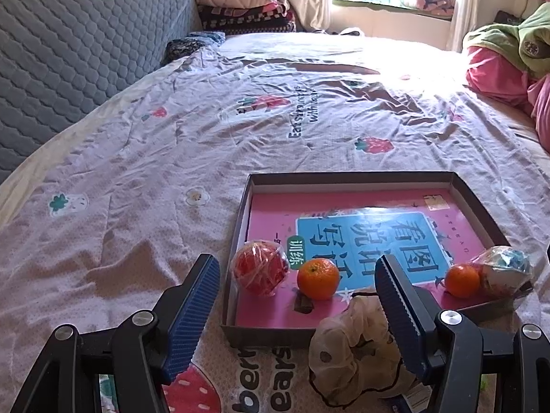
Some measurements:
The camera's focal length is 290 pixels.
Q: Locate a pink book and estimate the distance from the camera (centimeters).
A: [272, 211], 37.0 centimeters
